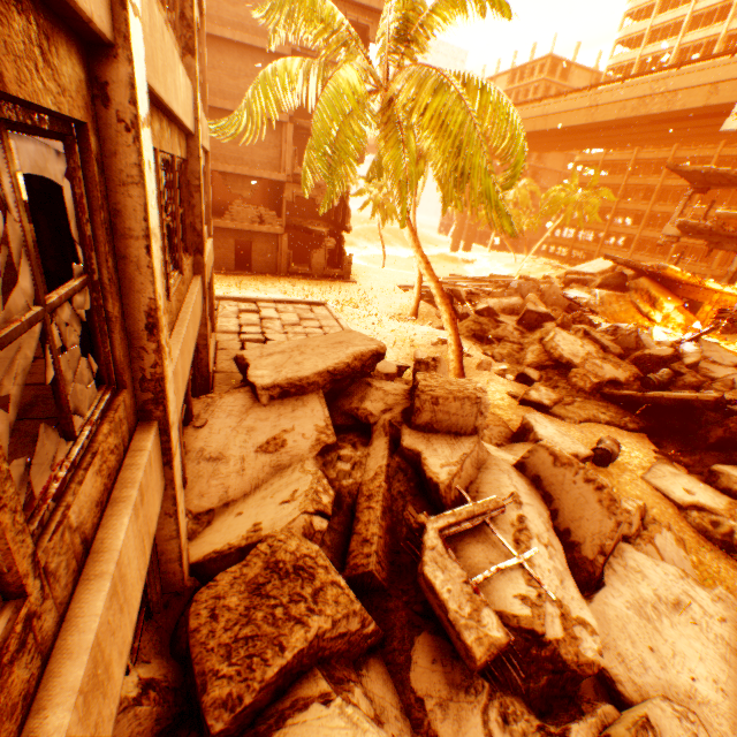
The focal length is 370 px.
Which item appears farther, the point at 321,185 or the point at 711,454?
the point at 321,185

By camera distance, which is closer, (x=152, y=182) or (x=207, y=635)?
(x=152, y=182)

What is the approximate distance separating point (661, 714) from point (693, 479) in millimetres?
7517

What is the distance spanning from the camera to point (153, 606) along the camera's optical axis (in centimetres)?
350

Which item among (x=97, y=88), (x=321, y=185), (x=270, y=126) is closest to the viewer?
(x=97, y=88)

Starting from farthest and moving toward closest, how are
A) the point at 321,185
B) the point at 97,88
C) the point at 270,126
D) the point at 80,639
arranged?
the point at 321,185 → the point at 270,126 → the point at 97,88 → the point at 80,639

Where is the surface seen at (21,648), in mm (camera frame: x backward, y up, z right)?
(-1252, -953, -1180)

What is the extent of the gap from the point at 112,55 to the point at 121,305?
136cm

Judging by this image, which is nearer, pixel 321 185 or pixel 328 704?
pixel 328 704

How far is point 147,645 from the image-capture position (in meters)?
3.28

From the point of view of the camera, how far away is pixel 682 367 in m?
13.6

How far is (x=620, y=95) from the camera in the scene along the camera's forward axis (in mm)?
35531

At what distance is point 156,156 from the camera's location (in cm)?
371

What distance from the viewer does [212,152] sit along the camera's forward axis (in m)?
21.3

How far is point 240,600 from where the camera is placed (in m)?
3.10

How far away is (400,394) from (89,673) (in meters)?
5.74

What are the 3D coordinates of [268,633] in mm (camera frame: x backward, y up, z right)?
(-2805, -2020, -758)

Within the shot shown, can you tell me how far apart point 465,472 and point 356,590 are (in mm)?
2174

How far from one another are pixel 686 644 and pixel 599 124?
4932 centimetres

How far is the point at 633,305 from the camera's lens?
22984 mm

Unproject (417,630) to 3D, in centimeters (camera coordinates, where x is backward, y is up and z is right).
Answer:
(-386, -275, 51)

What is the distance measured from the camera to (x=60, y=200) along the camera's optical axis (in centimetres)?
200

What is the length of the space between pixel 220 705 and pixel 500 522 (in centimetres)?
357
